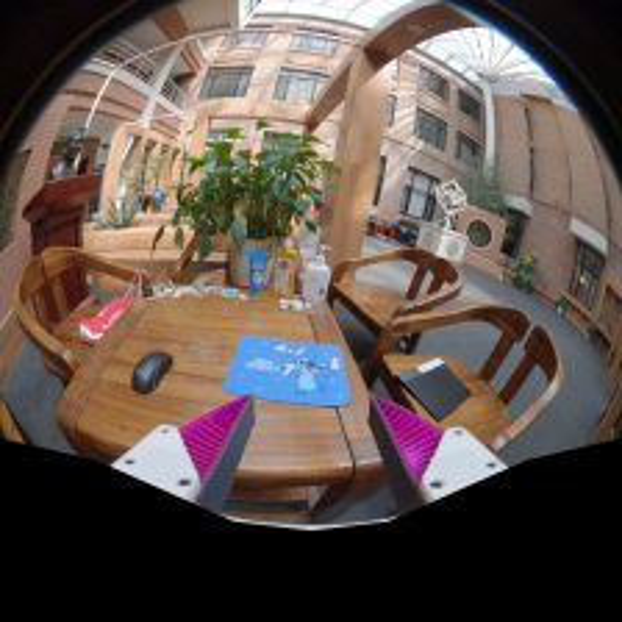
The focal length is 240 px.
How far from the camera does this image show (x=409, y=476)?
7.1 centimetres

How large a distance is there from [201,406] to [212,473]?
1.204 ft

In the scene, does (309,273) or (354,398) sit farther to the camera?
(309,273)

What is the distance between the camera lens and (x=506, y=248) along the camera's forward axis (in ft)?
20.426

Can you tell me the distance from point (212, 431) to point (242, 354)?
1.485 ft

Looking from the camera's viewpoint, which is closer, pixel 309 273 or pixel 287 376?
pixel 287 376

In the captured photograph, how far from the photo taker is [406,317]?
0.915m

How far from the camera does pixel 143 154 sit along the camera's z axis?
388.2cm

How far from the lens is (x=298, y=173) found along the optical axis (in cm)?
104.8

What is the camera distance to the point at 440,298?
43.71 inches

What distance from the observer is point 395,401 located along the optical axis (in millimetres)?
778

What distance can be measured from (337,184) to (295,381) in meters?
1.647

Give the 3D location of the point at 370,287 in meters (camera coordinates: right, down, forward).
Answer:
(0.408, -0.157, 1.635)

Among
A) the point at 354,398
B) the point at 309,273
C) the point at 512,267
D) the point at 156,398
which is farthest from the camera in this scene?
the point at 512,267

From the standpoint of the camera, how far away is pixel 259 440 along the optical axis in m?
0.351

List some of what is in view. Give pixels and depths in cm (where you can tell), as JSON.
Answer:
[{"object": "blue mouse mat", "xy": [290, 367], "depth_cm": 53.0}, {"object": "wooden table", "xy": [167, 404], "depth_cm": 36.6}, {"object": "potted plant", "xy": [251, 190]}, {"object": "dark mouse", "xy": [151, 370], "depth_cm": 38.9}]

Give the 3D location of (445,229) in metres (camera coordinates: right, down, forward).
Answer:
(3.234, -1.956, 4.977)

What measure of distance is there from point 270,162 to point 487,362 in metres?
1.349
